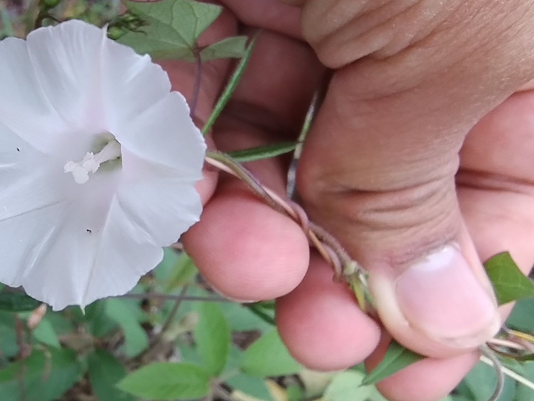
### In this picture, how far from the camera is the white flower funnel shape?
0.186 m

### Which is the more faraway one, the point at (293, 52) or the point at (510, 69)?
the point at (293, 52)

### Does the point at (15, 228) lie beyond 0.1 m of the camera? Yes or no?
yes

